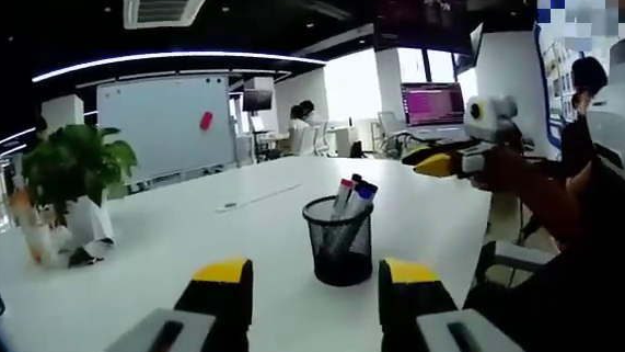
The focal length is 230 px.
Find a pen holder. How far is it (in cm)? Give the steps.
Pixel: (342, 248)
Endpoints: (310, 240), (370, 241)
Size in the image = √((370 − 310)² + (241 − 240)²) = 60 px
Real size ≈ 7.4 cm
Depth = focal length × real size ÷ size in the image = 230 × 7.4 ÷ 60 = 28.4 cm
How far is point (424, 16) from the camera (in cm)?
86.5
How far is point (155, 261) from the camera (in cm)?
33.8
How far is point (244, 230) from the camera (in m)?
0.471
